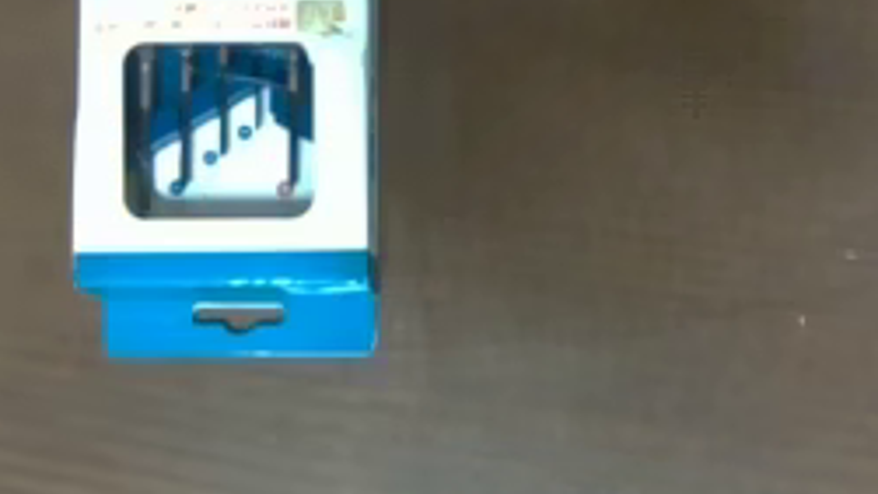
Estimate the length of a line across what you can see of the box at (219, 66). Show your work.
Real size ≈ 7.5 cm
Edge pixels: (78, 66), (372, 66)
Size in the image = 372 - 78 = 294 px
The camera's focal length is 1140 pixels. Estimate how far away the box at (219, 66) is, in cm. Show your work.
Distance from the camera = focal length * real size / size in the image = 1140 * 7.5 / 294 = 29.1 cm
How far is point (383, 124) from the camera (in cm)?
31.0
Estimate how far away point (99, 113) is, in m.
0.289
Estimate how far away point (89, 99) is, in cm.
28.9
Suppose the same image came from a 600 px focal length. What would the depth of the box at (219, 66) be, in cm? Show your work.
Distance from the camera = focal length * real size / size in the image = 600 * 7.5 / 294 = 15.3 cm
